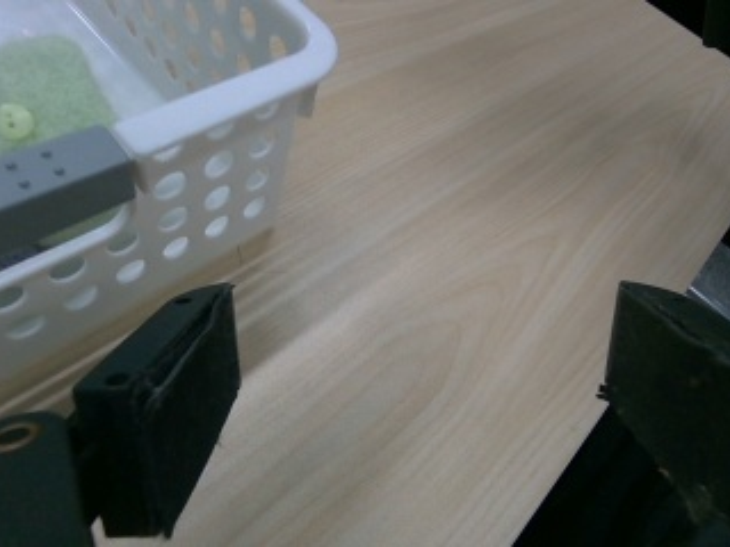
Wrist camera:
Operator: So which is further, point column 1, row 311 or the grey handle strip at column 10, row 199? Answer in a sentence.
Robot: Between point column 1, row 311 and the grey handle strip at column 10, row 199, the greater distance from the camera belongs to point column 1, row 311.
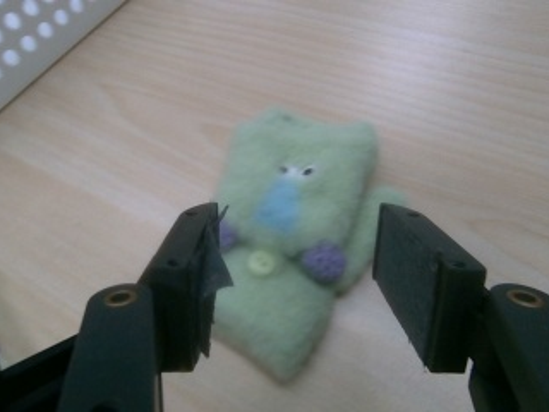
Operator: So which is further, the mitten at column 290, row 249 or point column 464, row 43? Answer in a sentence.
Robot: Between the mitten at column 290, row 249 and point column 464, row 43, the greater distance from the camera belongs to point column 464, row 43.
